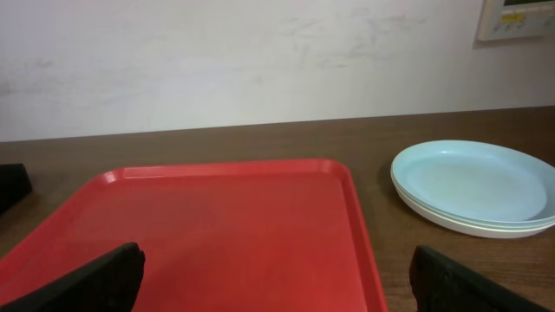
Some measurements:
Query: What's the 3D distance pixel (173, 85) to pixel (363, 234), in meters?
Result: 0.496 meters
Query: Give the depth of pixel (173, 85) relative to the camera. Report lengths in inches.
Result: 23.9 inches
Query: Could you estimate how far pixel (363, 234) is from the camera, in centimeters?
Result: 30.4 centimeters
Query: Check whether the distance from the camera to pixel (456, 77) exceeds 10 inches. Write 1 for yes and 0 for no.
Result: 1
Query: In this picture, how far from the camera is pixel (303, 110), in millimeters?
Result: 626 millimeters
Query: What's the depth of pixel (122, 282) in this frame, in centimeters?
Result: 8.3 centimeters
